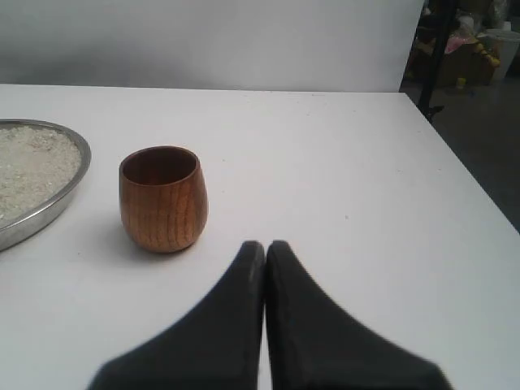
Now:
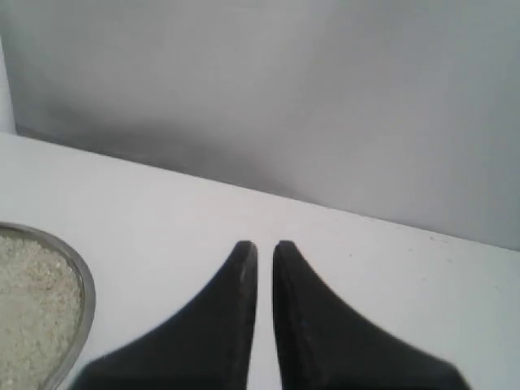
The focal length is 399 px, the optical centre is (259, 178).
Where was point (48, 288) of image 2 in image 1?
[49, 147]
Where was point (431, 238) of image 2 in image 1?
[314, 93]
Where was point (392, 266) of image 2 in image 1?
[287, 111]
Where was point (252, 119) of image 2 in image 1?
[164, 31]
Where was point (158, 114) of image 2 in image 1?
[85, 45]
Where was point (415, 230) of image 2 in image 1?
[303, 91]
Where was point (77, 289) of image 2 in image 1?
[71, 143]
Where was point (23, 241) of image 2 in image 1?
[17, 128]
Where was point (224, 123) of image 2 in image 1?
[142, 39]
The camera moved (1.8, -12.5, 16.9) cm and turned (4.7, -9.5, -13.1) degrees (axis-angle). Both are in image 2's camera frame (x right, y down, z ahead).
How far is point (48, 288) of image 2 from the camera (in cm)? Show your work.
Match in image 1: (49, 147)
Lens distortion: small
Without the rotation = (49, 147) rotated by (-4.7, 9.5, 13.1) degrees = (136, 144)
Disparity in y = 144 - 288 = -144 px
Pixels from centre = 144 - 178 = -34 px
Depth = (focal length * move down - pixels from centre * move ahead) / disparity = (399 * (-12.5) - (-34) * 16.9) / (-144) = (-4987.5 - (-574.6)) / (-144) = -4412.9 / (-144) = 30.6 cm
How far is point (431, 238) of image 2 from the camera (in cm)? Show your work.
Match in image 1: (314, 93)
Lens distortion: small
Without the rotation = (314, 93) rotated by (-4.7, 9.5, 13.1) degrees = (397, 146)
Disparity in y = 146 - 238 = -92 px
Pixels from centre = 146 - 178 = -32 px
Depth = (focal length * move down - pixels from centre * move ahead) / disparity = (399 * (-12.5) - (-32) * 16.9) / (-92) = (-4987.5 - (-540.8)) / (-92) = -4446.7 / (-92) = 48.3 cm
